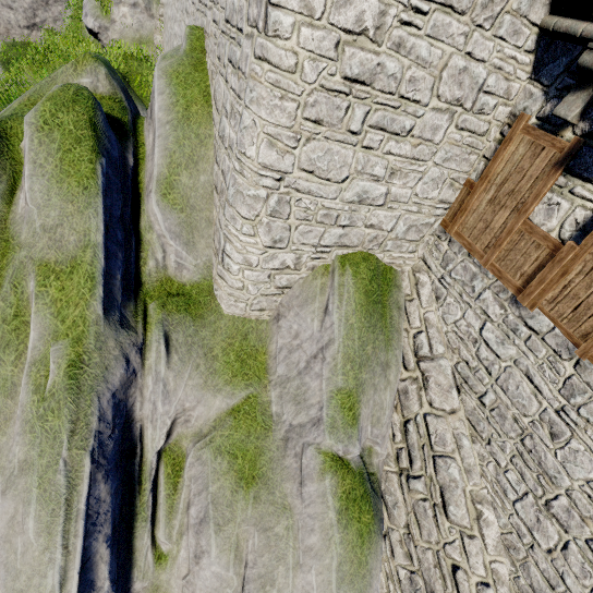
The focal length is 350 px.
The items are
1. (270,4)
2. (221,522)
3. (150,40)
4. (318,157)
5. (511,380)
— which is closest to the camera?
(270,4)

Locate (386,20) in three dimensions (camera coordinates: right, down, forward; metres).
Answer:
(1.10, -3.35, 4.21)

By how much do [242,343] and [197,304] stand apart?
3.84 ft

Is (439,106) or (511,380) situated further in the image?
(511,380)

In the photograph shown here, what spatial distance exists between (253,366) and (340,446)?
2.27m

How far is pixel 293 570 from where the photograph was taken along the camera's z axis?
5.95 m

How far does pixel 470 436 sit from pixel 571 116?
5.36 meters

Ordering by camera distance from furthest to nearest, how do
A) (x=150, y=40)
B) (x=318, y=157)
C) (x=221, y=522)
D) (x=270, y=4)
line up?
(x=150, y=40) > (x=221, y=522) > (x=318, y=157) > (x=270, y=4)

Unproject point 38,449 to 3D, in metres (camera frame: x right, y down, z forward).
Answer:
(-3.53, 2.10, 4.91)

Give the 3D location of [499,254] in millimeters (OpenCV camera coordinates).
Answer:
(3445, -707, 5773)

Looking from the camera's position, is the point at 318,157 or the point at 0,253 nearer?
the point at 318,157

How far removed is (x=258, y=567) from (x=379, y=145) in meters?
7.38

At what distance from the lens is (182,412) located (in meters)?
6.77

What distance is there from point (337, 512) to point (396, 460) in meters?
2.36

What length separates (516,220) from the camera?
547cm

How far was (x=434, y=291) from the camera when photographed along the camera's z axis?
7.11 m

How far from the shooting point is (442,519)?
649cm

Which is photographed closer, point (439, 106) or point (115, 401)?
point (439, 106)

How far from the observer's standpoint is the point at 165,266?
7089 millimetres

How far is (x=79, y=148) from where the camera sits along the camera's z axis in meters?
5.89

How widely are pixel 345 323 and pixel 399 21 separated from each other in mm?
4380

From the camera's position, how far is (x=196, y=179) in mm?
6961

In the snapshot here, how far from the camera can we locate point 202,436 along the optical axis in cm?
690
